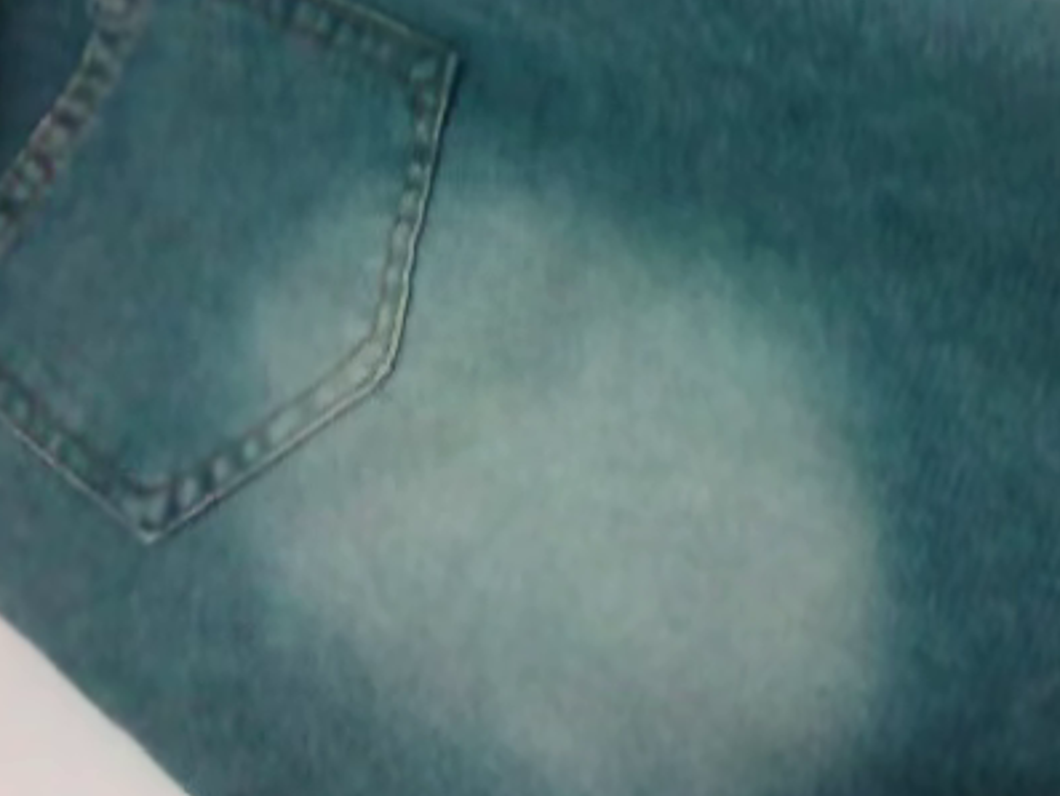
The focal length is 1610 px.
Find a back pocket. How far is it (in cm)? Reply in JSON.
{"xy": [174, 257], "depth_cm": 35.1}
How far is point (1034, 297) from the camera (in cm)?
25.5
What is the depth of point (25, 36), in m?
0.401
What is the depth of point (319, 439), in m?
0.316
